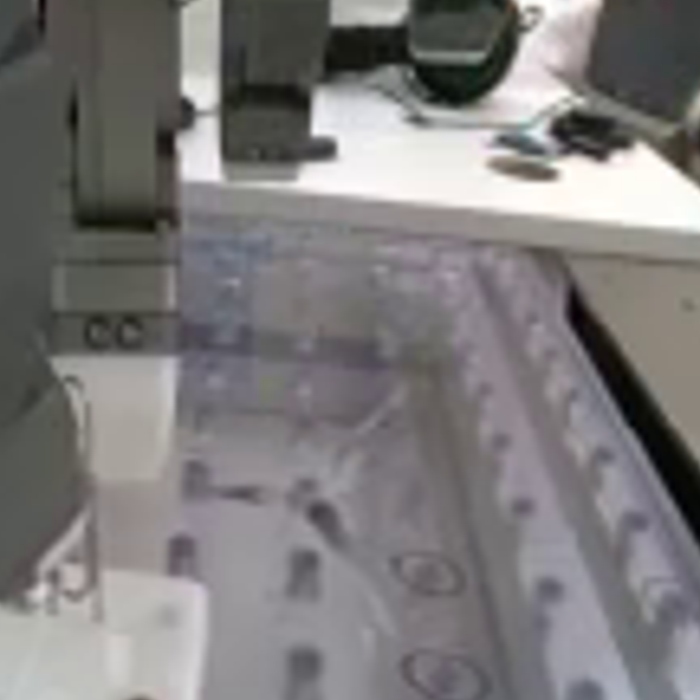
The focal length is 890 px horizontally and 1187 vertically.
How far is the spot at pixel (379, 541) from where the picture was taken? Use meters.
0.192
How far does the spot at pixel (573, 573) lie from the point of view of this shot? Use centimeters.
19.0
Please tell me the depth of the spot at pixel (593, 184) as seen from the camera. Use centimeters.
73.8
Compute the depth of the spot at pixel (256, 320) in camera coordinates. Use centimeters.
27.5
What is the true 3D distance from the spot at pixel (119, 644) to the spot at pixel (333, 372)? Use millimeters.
119
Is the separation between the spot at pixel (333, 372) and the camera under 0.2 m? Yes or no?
No.
